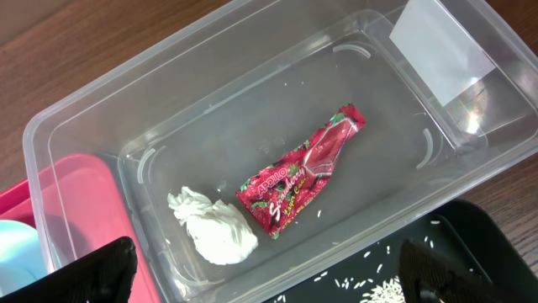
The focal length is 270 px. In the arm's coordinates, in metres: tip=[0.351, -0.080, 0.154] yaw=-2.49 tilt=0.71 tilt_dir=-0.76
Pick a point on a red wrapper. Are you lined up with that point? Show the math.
Red wrapper: at (275, 194)
Where the gripper would land if lowered vertically: (290, 235)
Error right in the picture ≈ -0.013 m
Error up in the picture ≈ 0.036 m
Picture right, in the arm's axes = (cos(yaw), sin(yaw)) = (cos(-2.49), sin(-2.49)) = (-0.795, -0.606)
Picture up, in the arm's axes = (-sin(yaw), cos(yaw)) = (0.606, -0.795)
Move = error right × picture right + error up × picture up = -0.013 × (-0.795, -0.606) + 0.036 × (0.606, -0.795) = (0.032, -0.021) m
Goal = tip + move = (0.351, -0.080) + (0.032, -0.021) = (0.383, -0.101) m
Distance to move = √(0.032² + (-0.021)²) = 0.038 m
Lined up (within 0.02 m)? 0.038 ≥ 0.02, so no
